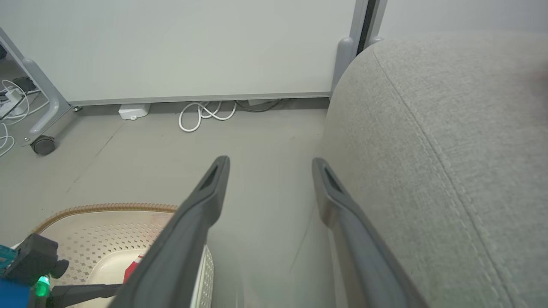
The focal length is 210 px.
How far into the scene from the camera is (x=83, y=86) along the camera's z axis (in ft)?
2.165

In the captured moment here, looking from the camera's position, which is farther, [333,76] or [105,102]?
[105,102]

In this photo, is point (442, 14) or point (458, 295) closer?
point (458, 295)

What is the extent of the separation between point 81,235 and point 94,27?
0.525 m

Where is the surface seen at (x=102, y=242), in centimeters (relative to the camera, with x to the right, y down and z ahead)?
(-31.9, 17.1, 38.2)

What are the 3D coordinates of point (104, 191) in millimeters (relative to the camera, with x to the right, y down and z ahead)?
(-441, 102, 540)

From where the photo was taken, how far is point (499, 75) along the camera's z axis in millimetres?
165

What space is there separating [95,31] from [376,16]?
731mm

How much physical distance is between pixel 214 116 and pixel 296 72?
0.311m

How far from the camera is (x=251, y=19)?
0.511 m

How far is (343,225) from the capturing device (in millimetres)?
69

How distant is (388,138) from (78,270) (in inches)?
21.40

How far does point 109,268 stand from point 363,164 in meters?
0.503

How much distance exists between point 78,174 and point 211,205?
2.401ft

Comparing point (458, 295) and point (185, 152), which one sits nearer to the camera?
point (458, 295)

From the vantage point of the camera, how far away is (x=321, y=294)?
1.208 ft

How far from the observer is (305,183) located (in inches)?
20.81

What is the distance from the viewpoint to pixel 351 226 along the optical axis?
0.221 feet

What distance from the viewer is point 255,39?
1.794 ft

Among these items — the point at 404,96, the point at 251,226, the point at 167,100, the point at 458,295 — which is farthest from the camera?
the point at 167,100

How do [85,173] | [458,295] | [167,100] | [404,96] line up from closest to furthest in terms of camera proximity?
[458,295] → [404,96] → [85,173] → [167,100]

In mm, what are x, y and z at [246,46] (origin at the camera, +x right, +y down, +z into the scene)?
(-67, -287, 560)

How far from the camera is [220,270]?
1.318ft
